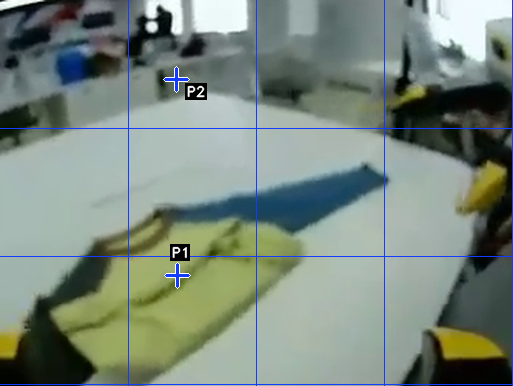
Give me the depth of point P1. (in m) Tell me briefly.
It's roughly 0.41 meters from the lens.
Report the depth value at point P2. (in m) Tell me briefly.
Around 3.15 meters.
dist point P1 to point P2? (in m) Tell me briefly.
Roughly 3.11 meters in a straight line.
